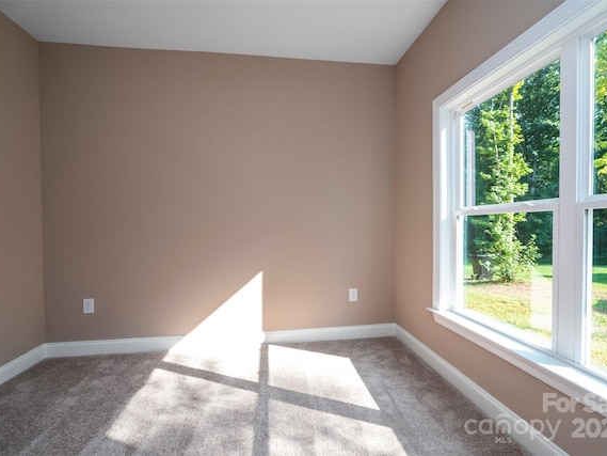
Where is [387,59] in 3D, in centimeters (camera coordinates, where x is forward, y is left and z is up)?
(298, -78, 155)

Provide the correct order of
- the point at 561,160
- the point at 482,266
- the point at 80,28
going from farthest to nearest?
the point at 80,28 → the point at 482,266 → the point at 561,160

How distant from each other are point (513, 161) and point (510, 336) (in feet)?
3.20

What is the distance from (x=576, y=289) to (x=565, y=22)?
113cm

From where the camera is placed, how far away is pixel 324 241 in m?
3.04

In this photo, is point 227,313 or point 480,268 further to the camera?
point 227,313

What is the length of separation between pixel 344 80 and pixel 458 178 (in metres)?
1.44

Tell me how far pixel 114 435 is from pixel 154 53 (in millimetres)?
2783

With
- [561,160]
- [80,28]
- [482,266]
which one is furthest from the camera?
[80,28]

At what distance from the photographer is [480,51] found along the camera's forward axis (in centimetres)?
188

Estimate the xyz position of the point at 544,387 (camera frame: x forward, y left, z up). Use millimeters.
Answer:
(1460, -1102, -725)

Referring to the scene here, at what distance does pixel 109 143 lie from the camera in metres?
2.77

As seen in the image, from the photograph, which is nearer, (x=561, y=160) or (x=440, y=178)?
(x=561, y=160)

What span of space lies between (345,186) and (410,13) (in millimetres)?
1410

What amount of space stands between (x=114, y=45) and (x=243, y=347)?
9.10ft

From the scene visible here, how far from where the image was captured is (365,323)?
3.11m

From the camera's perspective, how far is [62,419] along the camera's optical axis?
6.19 feet

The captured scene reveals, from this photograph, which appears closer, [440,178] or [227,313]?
[440,178]

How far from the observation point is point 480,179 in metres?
2.09

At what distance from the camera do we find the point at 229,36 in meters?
2.62

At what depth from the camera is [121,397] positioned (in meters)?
2.10

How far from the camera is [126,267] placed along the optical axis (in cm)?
281

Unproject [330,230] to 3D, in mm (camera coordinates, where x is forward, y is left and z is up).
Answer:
(3039, -252, -20)
